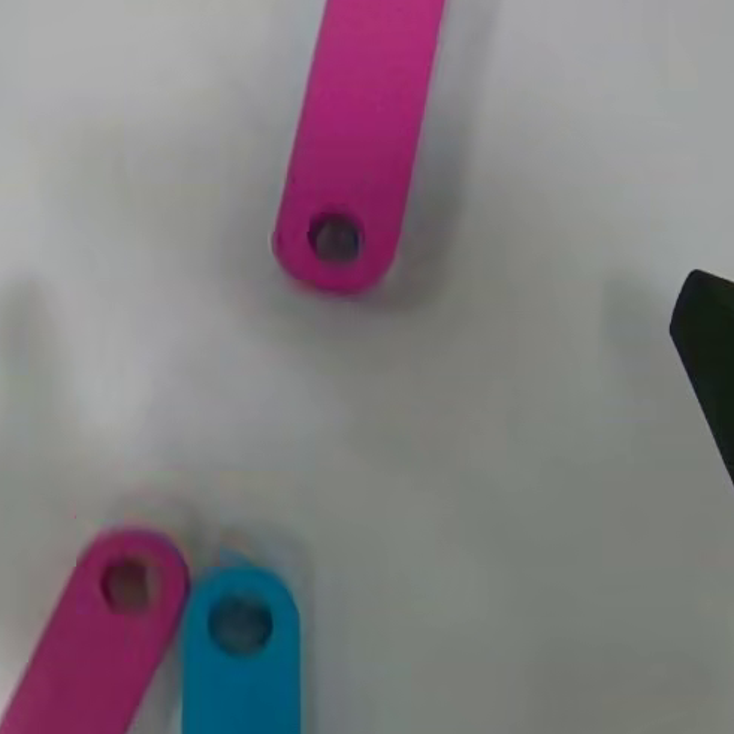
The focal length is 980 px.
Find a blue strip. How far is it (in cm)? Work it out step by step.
Position in the image: (242, 685)
Edges: (183, 714), (301, 714)
Size in the image = 301 - 183 = 118 px
Real size ≈ 1.8 cm
Depth = focal length * real size / size in the image = 980 * 1.8 / 118 = 14.9 cm
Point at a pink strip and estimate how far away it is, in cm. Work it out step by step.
Position in the image: (362, 112)
Edges: (322, 28), (434, 53)
Size in the image = sqrt((434 - 322)^2 + (53 - 28)^2) = 115 px
Real size ≈ 1.9 cm
Depth = focal length * real size / size in the image = 980 * 1.9 / 115 = 16.2 cm
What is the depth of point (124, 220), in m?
0.17
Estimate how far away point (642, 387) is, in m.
0.16
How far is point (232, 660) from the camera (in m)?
0.15
